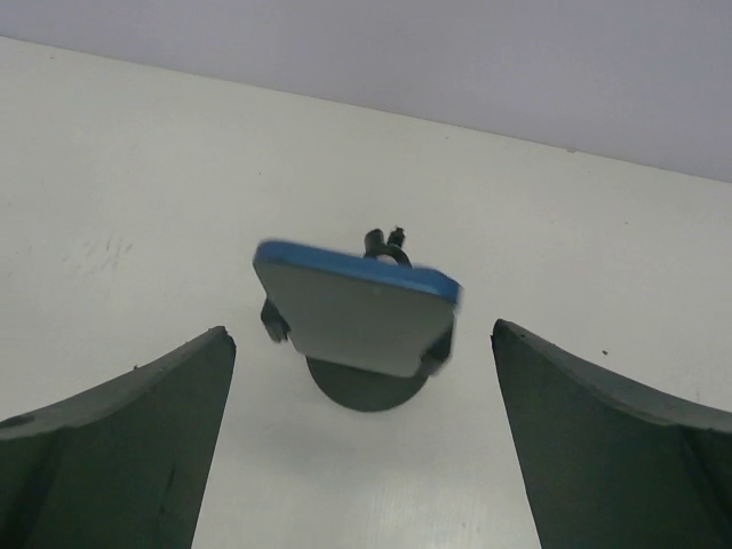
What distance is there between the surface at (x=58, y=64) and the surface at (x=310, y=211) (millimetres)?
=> Close to 352 millimetres.
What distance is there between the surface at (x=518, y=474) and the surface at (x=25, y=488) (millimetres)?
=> Close to 367 millimetres.
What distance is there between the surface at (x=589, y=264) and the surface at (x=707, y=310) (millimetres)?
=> Close to 118 millimetres.
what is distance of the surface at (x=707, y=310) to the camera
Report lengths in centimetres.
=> I'd say 42.7 centimetres.
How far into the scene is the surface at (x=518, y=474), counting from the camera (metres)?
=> I'd say 0.359 metres.
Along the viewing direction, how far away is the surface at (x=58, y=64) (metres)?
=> Maybe 0.506 metres.
